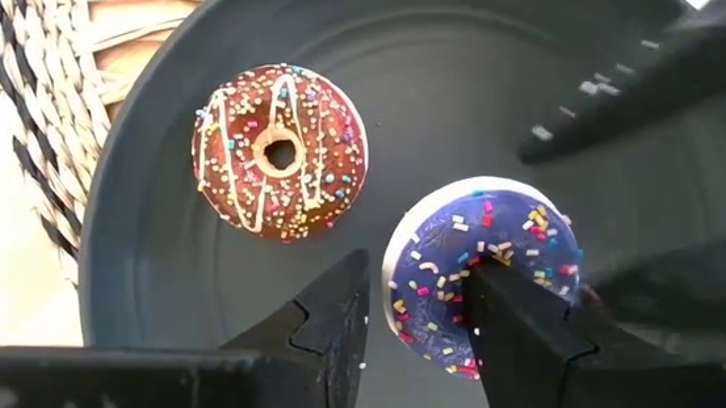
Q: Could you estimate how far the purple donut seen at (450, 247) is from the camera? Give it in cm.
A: About 9.4cm from the camera.
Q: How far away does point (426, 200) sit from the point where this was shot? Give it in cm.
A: It's roughly 10.0cm from the lens.
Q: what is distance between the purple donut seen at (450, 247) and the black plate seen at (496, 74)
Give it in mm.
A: approx 67mm
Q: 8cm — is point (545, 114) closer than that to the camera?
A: no
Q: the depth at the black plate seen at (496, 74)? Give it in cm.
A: I'd estimate 13.2cm.
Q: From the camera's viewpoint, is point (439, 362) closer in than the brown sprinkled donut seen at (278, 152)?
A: yes
